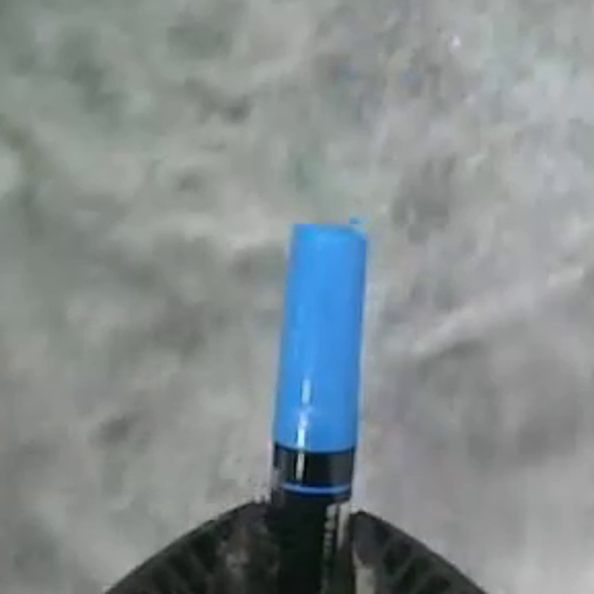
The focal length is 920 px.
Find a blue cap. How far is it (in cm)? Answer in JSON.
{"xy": [315, 420], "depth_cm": 12.2}
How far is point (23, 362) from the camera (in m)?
0.155
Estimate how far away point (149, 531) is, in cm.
16.5
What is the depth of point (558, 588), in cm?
18.0
